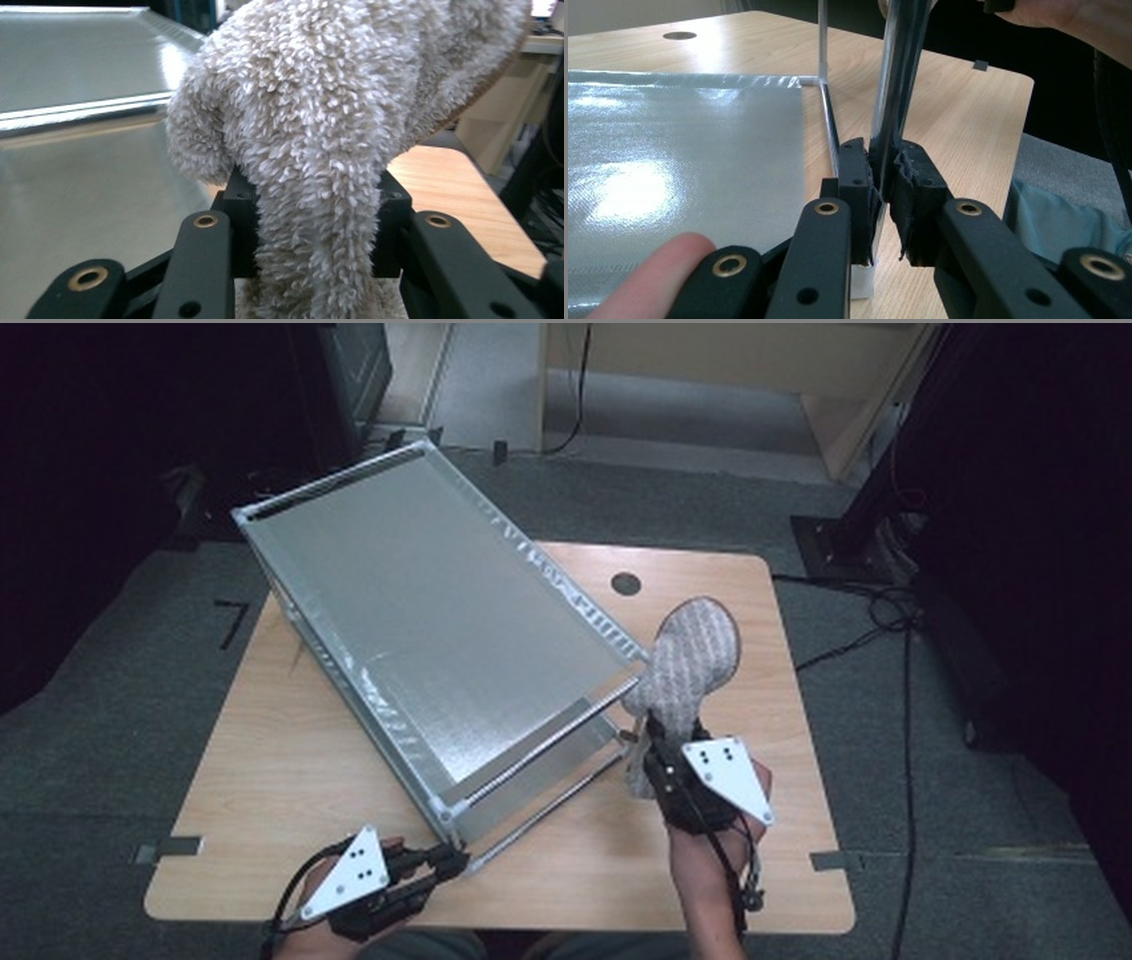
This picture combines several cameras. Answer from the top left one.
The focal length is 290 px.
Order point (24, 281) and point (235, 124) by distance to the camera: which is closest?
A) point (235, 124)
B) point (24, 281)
A
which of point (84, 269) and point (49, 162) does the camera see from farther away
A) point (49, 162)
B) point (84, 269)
A
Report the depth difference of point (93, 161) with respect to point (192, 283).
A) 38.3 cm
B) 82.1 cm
A
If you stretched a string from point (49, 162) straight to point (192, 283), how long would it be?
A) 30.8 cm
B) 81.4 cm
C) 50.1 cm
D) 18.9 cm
C
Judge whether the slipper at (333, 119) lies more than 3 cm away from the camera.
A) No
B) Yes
B
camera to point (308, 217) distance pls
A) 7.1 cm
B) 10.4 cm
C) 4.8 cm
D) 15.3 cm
A
